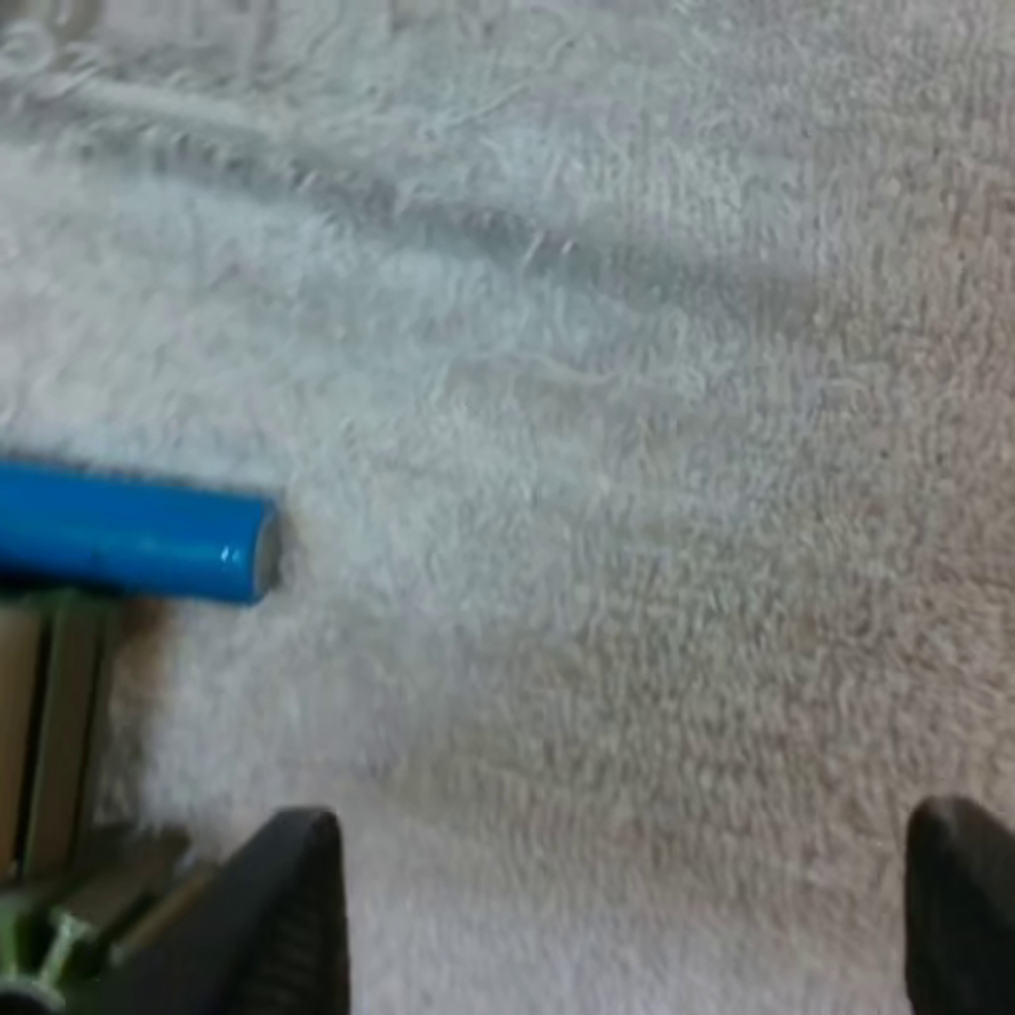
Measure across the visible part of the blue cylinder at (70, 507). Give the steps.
True size ~ 1.8 cm
Edge pixels: (60, 577), (76, 468)
Size in the image = sqrt((76 - 60)**2 + (577 - 468)**2) = 110 px
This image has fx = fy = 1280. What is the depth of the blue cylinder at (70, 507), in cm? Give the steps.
Distance from the camera = focal length * true size / size in the image = 1280 * 1.8 / 110 = 20.9 cm
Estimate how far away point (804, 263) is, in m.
0.211
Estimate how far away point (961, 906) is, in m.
0.099
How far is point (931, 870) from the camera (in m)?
0.108
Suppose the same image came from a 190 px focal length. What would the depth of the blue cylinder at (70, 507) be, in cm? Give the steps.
Distance from the camera = focal length * true size / size in the image = 190 * 1.8 / 110 = 3.1 cm
